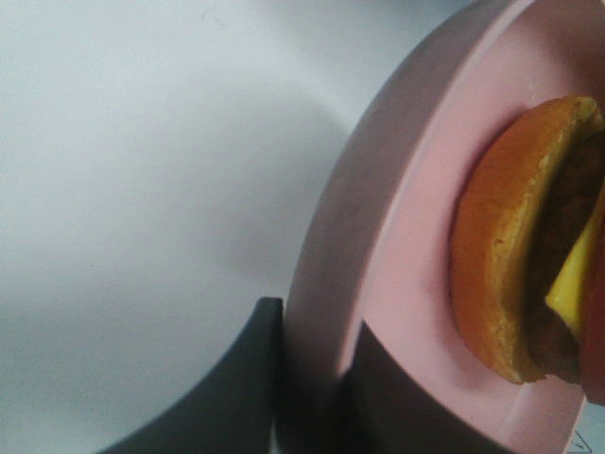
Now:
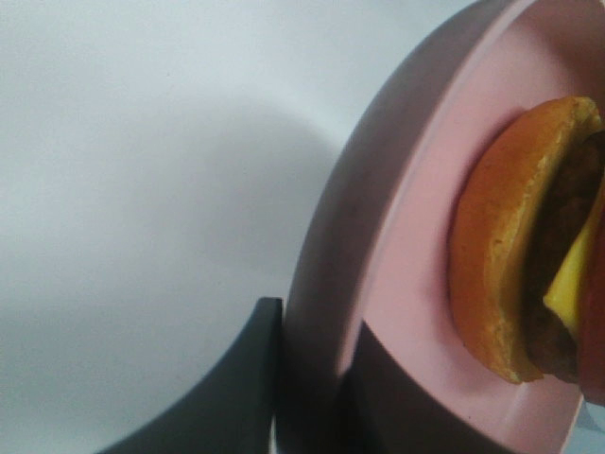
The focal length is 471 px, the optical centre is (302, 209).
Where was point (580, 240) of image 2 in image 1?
moved
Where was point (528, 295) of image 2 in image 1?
moved
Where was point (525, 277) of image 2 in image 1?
moved
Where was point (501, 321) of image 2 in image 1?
moved
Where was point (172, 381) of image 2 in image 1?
out of view
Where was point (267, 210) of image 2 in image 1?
[131, 307]
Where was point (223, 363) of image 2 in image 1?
on the gripper
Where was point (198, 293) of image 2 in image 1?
[9, 421]
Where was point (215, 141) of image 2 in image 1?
[47, 221]
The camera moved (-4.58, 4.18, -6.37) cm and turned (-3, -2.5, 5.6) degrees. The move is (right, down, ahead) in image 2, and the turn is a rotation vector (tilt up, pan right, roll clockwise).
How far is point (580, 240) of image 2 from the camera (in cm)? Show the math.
Same point in image 1: it moved, so can't triangulate
Depth by eye ≈ 12.5 cm
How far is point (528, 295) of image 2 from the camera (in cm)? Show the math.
Same point in image 1: it moved, so can't triangulate
Depth by eye ≈ 13.9 cm
